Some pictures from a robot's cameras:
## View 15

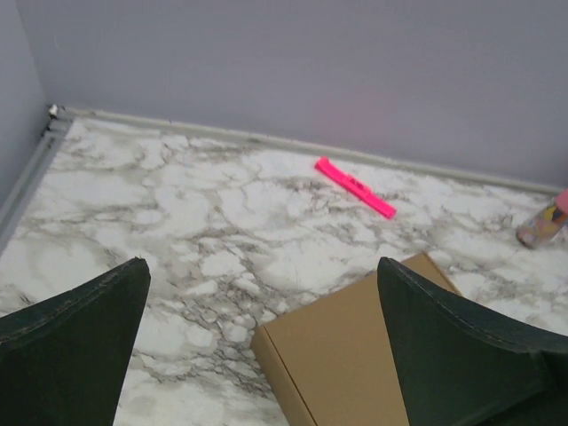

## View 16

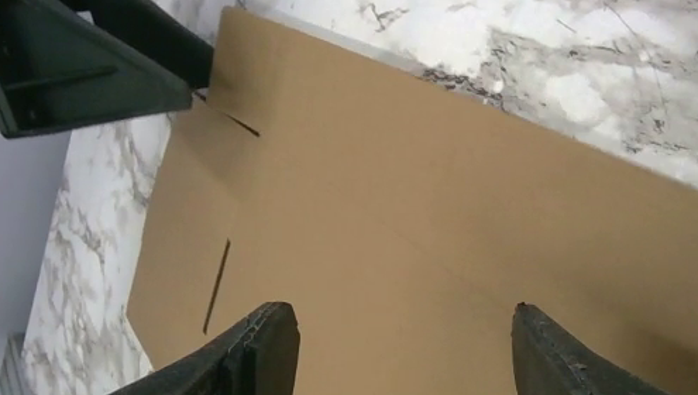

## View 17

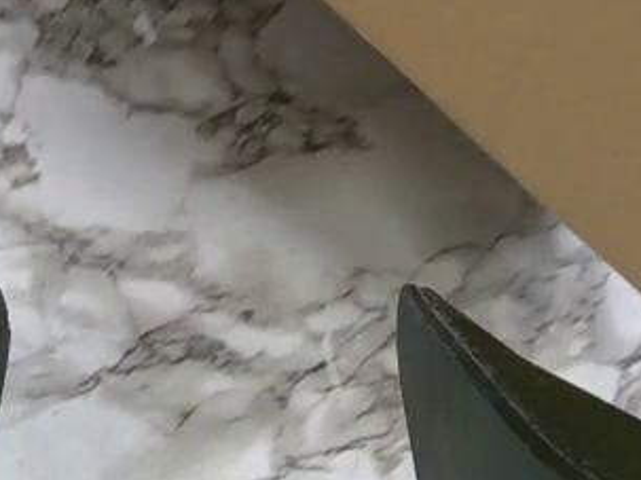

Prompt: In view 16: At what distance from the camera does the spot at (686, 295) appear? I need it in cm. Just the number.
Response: 14.9

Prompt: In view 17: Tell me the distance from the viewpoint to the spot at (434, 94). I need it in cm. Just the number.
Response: 15.3

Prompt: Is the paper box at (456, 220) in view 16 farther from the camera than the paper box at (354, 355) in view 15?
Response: No

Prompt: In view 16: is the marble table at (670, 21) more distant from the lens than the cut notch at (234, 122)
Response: No

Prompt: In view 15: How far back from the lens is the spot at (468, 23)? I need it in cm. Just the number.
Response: 55.1

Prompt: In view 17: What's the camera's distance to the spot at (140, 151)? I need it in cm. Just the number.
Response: 25.9

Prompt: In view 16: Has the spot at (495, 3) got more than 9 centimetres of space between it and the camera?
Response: Yes

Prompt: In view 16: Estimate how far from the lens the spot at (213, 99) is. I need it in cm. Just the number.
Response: 38.3

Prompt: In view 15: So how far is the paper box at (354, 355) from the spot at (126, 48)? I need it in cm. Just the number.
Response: 53.3

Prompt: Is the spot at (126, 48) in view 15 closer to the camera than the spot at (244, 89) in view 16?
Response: No

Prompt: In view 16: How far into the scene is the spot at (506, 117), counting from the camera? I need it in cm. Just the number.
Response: 20.7

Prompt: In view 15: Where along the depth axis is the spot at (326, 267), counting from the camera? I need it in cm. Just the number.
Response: 54.8

